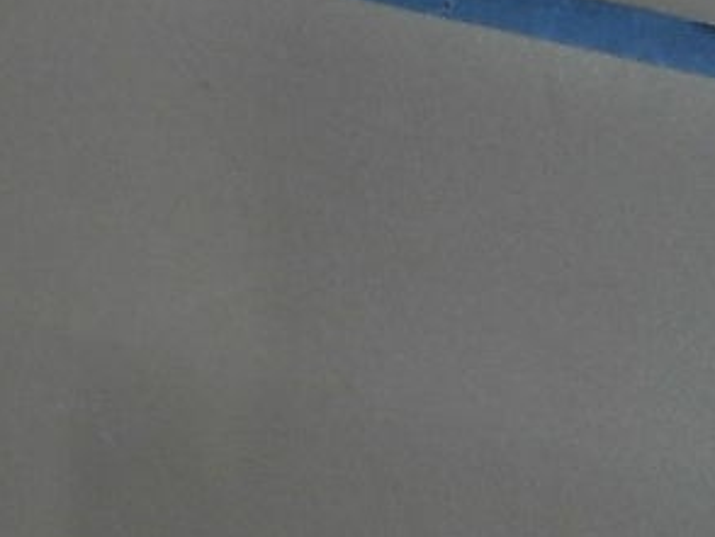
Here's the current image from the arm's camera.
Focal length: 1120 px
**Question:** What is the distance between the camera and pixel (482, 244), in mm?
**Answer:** Close to 214 mm.

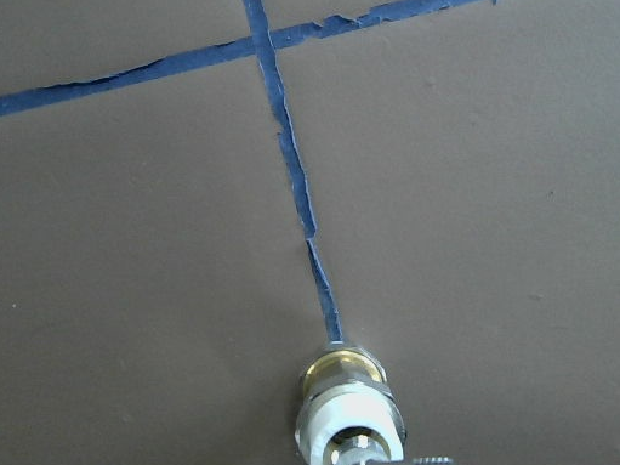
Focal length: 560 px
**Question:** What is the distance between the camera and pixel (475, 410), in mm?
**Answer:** Close to 299 mm.

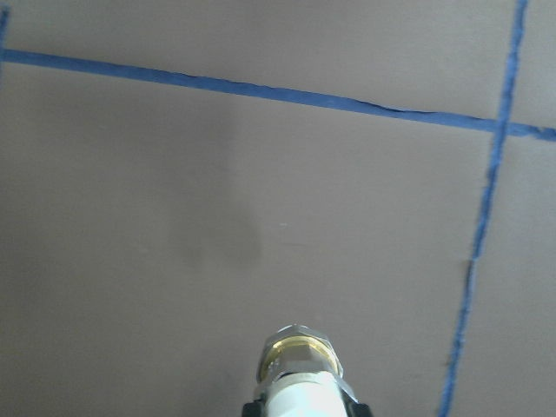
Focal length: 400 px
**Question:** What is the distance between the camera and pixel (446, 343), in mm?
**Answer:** Close to 304 mm.

